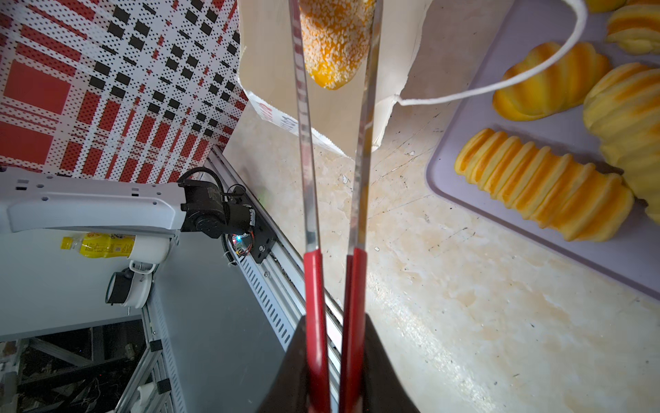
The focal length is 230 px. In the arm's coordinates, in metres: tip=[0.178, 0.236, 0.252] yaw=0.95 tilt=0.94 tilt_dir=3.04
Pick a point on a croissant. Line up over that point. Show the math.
Croissant: pixel (576, 201)
Spot straight below the gripper: (442, 298)
Offset right in the picture ≈ 0.128 m
Offset up in the picture ≈ 0.081 m
Picture right, in the arm's axes = (cos(yaw), sin(yaw)) = (cos(0.95), sin(0.95)) = (0.582, 0.813)
Picture up, in the arm's axes = (-sin(yaw), cos(yaw)) = (-0.813, 0.582)
Move = offset right × picture right + offset up × picture up = 0.128 × (0.582, 0.813) + 0.081 × (-0.813, 0.582) = (0.009, 0.151) m
Target = tip + move = (0.178, 0.236) + (0.009, 0.151) = (0.187, 0.387) m
Distance to move = √(0.009² + 0.151²) = 0.151 m
Lined up before moving (within 0.02 m)? 0.151 ≥ 0.02, so no
